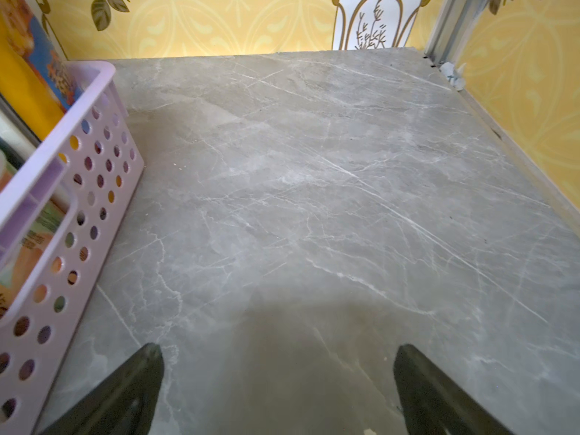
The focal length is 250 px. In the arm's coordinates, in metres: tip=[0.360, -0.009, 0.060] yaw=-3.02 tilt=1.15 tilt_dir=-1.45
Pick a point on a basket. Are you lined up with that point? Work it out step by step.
Basket: at (39, 238)
Where the gripper would land if lowered straight down: (275, 380)
Offset right in the picture ≈ -0.120 m
Offset up in the picture ≈ 0.049 m
Picture right, in the arm's axes = (cos(yaw), sin(yaw)) = (cos(-3.02), sin(-3.02)) = (-0.993, -0.121)
Picture up, in the arm's axes = (-sin(yaw), cos(yaw)) = (0.121, -0.993)
Move = offset right × picture right + offset up × picture up = -0.120 × (-0.993, -0.121) + 0.049 × (0.121, -0.993) = (0.125, -0.034) m
Target = tip + move = (0.360, -0.009) + (0.125, -0.034) = (0.485, -0.043) m
Length of the move = √(0.125² + (-0.034)²) = 0.130 m
Lined up (within 0.02 m)? 0.130 ≥ 0.02, so no
